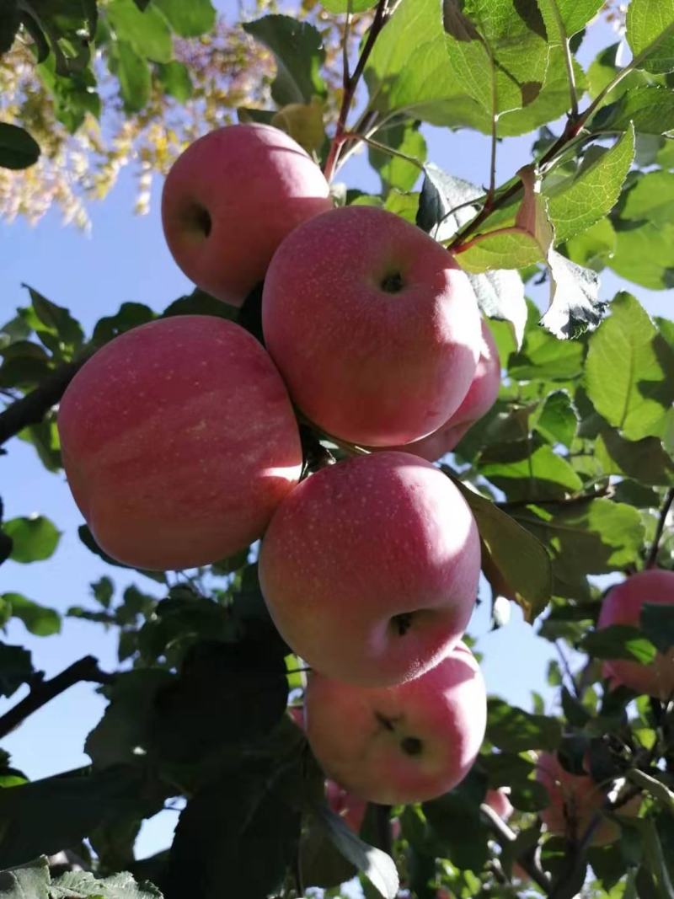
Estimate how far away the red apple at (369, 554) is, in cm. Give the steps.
Opposite edges: (372, 453), (372, 687)
Actual span ≈ 7.4 cm
Span in the image = 687 − 453 = 234 px
Focal length ≈ 770 px
Distance from the camera = focal length × actual span ÷ span in the image = 770 × 7.4 ÷ 234 = 24.4 cm
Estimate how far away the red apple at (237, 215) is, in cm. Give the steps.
Opposite edges: (295, 141), (178, 267)
Actual span ≈ 7.3 cm
Span in the image = √((295 − 178)² + (267 − 141)²) = 172 px
Distance from the camera = focal length × actual span ÷ span in the image = 770 × 7.3 ÷ 172 = 32.7 cm
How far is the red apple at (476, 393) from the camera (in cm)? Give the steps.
Opposite edges: (485, 322), (401, 451)
Actual span ≈ 7.1 cm
Span in the image = √((485 − 401)² + (451 − 322)²) = 154 px
Distance from the camera = focal length × actual span ÷ span in the image = 770 × 7.1 ÷ 154 = 35.5 cm
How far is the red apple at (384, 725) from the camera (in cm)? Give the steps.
Opposite edges: (305, 724), (486, 724)
Actual span ≈ 8.0 cm
Span in the image = 486 − 305 = 181 px
Distance from the camera = focal length × actual span ÷ span in the image = 770 × 8.0 ÷ 181 = 34.0 cm
